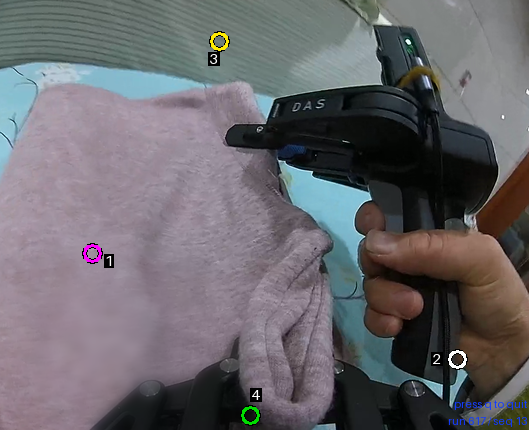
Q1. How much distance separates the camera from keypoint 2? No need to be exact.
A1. 85 millimetres.

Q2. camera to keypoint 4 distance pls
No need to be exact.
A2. 66 millimetres.

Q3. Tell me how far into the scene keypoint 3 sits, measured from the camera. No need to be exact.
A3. 358 millimetres.

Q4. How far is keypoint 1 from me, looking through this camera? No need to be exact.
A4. 127 millimetres.

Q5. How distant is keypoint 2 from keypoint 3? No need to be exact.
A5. 476 millimetres.

